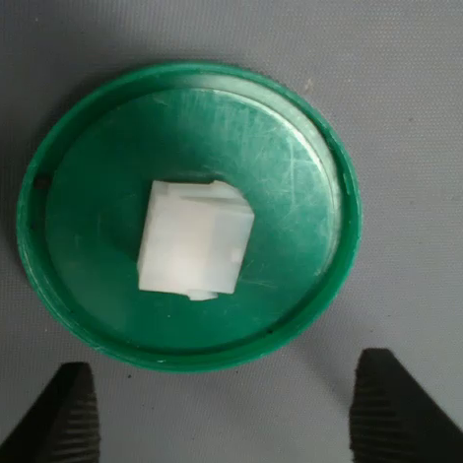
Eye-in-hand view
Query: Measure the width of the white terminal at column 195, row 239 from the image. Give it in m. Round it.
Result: The white terminal at column 195, row 239: about 0.03 m.
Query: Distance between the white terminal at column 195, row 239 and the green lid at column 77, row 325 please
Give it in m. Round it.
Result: Best guess: 0.04 m.
